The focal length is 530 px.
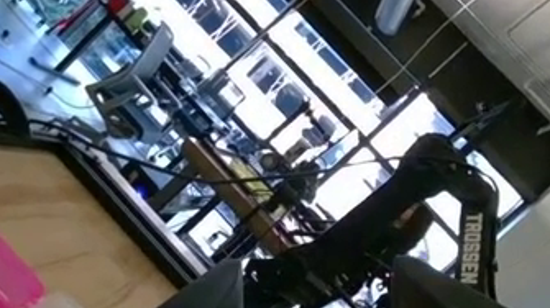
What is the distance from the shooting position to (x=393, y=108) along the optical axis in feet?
13.166

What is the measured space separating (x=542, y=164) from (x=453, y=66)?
3.132 feet

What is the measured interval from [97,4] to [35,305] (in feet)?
14.452

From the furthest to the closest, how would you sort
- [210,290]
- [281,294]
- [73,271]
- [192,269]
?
[192,269] > [281,294] > [73,271] > [210,290]

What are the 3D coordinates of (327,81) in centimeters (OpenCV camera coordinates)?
(39.9, -55.0, 410.7)

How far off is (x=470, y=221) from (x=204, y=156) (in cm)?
145.0

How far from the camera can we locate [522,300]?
3534 millimetres

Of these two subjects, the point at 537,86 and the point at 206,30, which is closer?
the point at 537,86

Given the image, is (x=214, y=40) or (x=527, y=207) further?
(x=214, y=40)

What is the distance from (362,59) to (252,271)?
3.517 m

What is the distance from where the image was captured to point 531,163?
3807mm

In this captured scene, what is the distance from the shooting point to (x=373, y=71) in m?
4.071

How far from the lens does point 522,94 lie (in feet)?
12.789

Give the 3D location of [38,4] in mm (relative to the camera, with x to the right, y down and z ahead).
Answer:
(-1956, -1236, 4466)

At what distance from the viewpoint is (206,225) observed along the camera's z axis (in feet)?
9.075

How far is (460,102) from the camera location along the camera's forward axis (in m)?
3.958

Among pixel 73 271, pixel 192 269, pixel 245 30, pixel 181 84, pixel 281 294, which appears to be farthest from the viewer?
pixel 245 30

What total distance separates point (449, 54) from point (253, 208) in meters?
2.629

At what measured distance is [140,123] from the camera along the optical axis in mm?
3577

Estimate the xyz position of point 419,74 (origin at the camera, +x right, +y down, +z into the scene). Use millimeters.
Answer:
(1077, -588, 4021)

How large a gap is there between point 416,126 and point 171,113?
70.77 inches

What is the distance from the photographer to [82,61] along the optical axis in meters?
4.365

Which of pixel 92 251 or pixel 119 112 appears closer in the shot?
pixel 92 251
